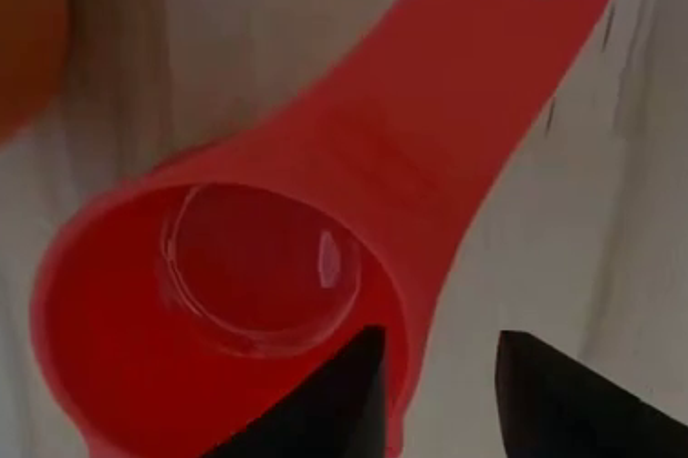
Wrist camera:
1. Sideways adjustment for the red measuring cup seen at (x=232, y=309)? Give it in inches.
Best guess: 2.1 inches to the left.
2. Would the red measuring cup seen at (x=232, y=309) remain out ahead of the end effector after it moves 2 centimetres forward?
Yes
